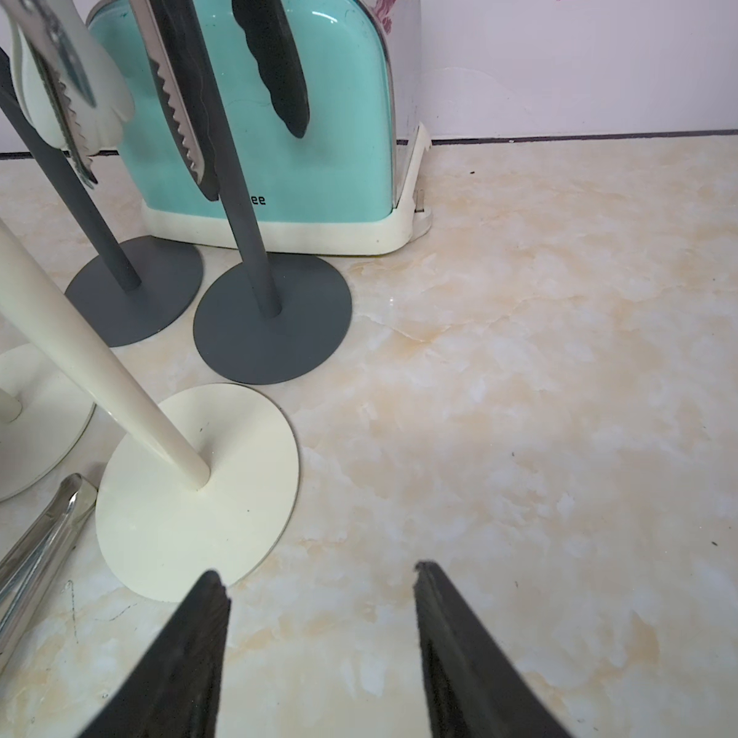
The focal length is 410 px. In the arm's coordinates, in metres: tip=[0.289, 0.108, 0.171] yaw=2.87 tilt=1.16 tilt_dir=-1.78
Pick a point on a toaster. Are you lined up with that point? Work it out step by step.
Toaster: at (333, 182)
Spot straight below the gripper: (364, 665)
Error right in the picture ~ -0.001 m
Error up in the picture ~ 0.285 m
Picture right, in the arm's axes = (cos(yaw), sin(yaw)) = (cos(2.87), sin(2.87)) = (-0.963, 0.268)
Picture up, in the arm's axes = (-sin(yaw), cos(yaw)) = (-0.268, -0.963)
Move = error right * picture right + error up * picture up = -0.001 * (-0.963, 0.268) + 0.285 * (-0.268, -0.963) = (-0.075, -0.275) m
New position = tip + move = (0.289, 0.108) + (-0.075, -0.275) = (0.214, -0.167) m
Distance to move = sqrt((-0.075)**2 + (-0.275)**2) = 0.285 m
Lined up (within 0.02 m)? 0.285 >= 0.02, so no
